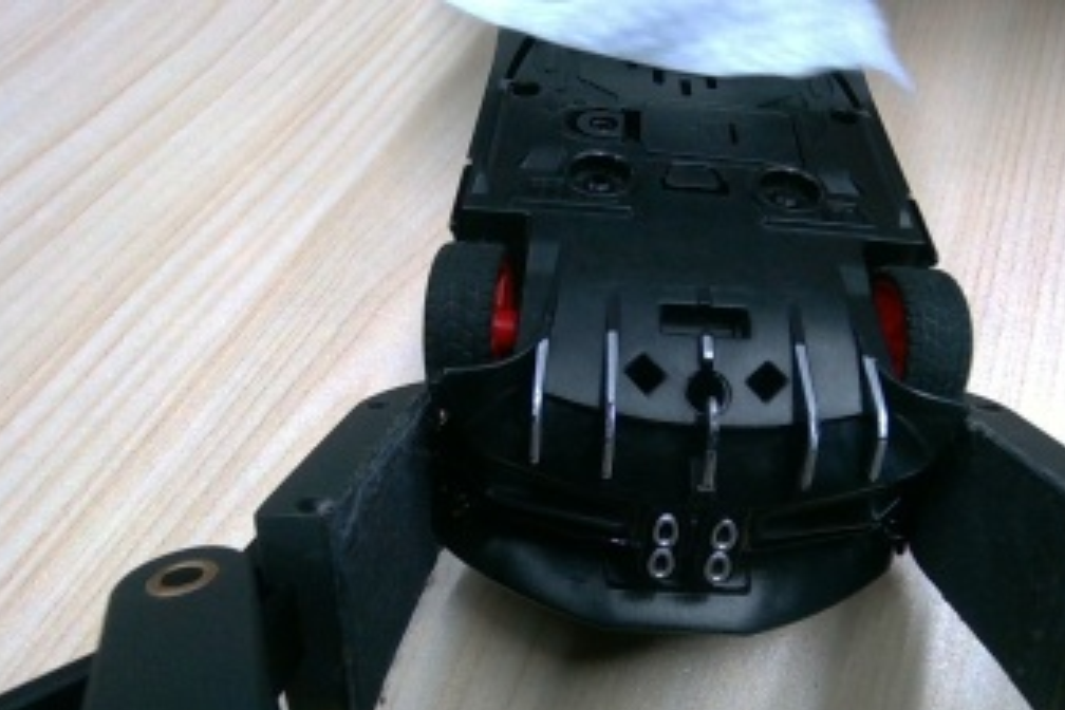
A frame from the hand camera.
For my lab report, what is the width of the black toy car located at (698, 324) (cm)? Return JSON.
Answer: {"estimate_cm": 7}
